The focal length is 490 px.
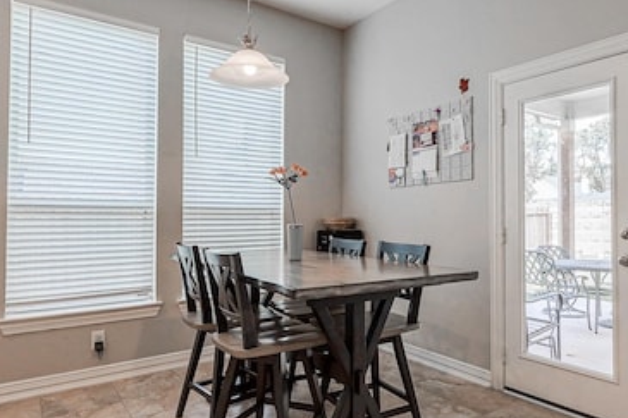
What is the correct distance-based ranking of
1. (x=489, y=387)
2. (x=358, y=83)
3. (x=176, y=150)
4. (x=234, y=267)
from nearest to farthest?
(x=234, y=267)
(x=489, y=387)
(x=176, y=150)
(x=358, y=83)

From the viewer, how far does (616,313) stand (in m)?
2.52

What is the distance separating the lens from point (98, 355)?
3.58 meters

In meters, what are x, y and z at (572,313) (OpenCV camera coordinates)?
(1.51, 0.61, 2.77)

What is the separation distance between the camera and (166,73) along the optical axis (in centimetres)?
381

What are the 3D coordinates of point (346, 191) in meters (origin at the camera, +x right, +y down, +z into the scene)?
(0.33, -0.18, 4.72)

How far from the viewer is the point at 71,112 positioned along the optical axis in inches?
138

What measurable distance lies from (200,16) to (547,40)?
2.67m

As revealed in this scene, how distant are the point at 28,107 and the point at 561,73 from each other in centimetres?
341

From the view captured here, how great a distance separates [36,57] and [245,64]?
1.65m

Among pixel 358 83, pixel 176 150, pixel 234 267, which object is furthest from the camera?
pixel 358 83

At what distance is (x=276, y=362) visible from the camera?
2.19m

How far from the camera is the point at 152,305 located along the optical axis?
3.75 metres

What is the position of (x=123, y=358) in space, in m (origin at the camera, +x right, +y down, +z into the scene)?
(-1.32, 1.04, 3.66)

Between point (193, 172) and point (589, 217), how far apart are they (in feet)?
9.35

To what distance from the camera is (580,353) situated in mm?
2731

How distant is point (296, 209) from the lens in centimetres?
450

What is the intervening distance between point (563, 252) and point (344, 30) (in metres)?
3.05

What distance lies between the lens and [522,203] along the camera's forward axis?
3.03 meters

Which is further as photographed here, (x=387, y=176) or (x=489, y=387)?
(x=387, y=176)

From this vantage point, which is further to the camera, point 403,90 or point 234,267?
point 403,90

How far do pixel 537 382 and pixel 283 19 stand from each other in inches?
141

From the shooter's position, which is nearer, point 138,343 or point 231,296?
point 231,296
